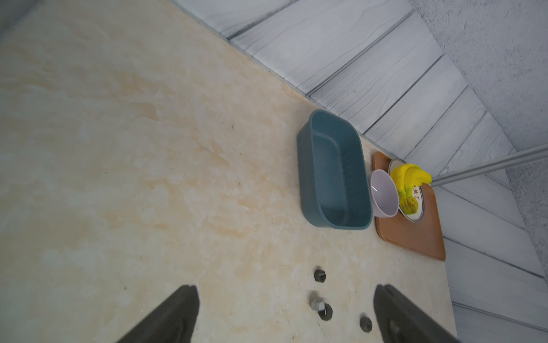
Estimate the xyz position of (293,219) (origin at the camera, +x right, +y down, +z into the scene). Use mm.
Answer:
(27, 73, 384)

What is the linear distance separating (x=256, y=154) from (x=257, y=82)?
0.545ft

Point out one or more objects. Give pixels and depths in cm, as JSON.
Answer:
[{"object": "box", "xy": [334, 172], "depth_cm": 49.2}]

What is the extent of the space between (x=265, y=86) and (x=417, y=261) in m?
0.647

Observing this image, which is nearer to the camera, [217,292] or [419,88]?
[217,292]

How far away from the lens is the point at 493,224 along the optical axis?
64.6 cm

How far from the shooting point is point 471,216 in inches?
27.13

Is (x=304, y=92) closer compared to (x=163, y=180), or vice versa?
(x=163, y=180)

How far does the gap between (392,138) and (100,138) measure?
72.6 centimetres

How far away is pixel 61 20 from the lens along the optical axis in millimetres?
264

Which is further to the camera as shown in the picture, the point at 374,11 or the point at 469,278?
the point at 469,278

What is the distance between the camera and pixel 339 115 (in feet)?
1.875

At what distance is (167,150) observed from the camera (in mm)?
292

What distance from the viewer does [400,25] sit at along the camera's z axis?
1.305ft

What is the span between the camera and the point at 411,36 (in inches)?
15.95

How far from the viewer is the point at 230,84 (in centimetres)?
38.9

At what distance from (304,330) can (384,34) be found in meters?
0.571

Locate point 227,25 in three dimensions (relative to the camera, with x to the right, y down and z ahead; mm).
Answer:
(-112, -305, 403)
